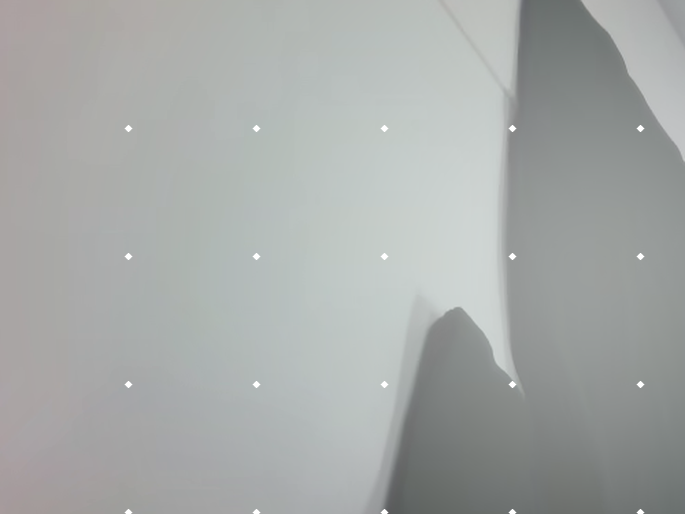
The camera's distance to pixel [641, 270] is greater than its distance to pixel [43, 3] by 11.3 in.
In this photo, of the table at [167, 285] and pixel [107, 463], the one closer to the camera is pixel [107, 463].
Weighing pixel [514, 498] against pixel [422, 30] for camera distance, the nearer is pixel [514, 498].
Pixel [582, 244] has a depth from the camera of 16.4 in.
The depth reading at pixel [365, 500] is 8.4 in.
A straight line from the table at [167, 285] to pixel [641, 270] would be 14.0 in long.
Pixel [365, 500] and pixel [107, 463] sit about 3.1 in from each other.
